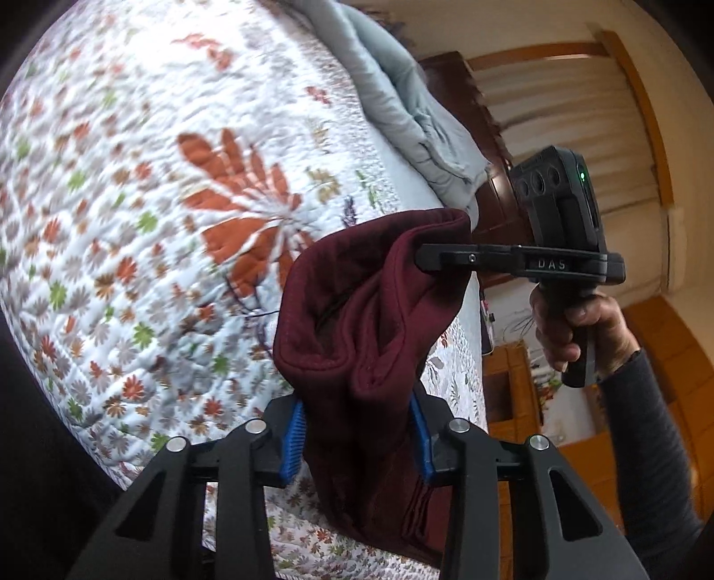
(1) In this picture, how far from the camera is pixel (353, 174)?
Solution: 46cm
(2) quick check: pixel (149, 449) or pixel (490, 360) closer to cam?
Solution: pixel (149, 449)
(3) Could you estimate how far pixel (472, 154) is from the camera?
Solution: 124cm
